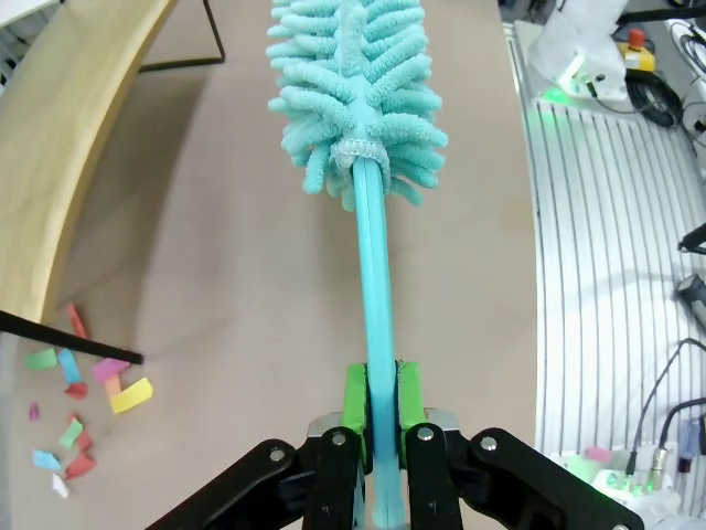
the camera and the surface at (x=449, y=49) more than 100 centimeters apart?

no

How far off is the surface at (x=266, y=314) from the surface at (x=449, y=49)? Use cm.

around 42.1 centimeters

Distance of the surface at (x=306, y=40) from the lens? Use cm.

around 13.4 centimeters

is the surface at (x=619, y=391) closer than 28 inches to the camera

yes

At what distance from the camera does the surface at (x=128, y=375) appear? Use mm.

around 355 millimeters

